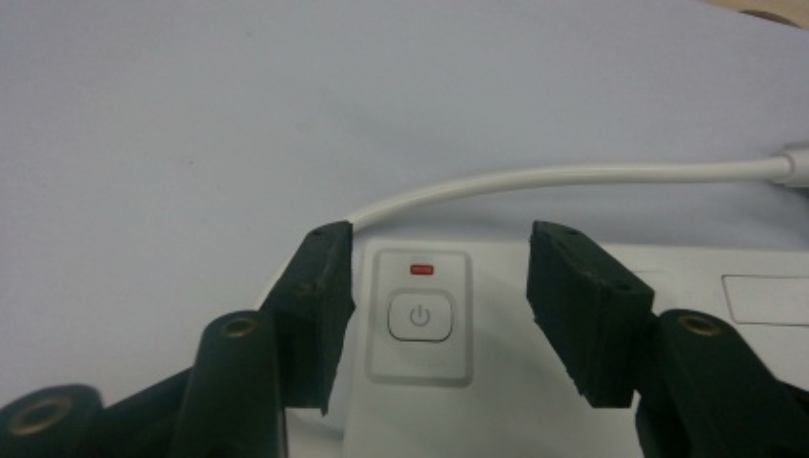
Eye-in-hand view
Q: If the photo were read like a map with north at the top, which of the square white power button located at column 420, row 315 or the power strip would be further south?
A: the power strip
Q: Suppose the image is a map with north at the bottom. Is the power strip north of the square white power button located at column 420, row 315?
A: yes
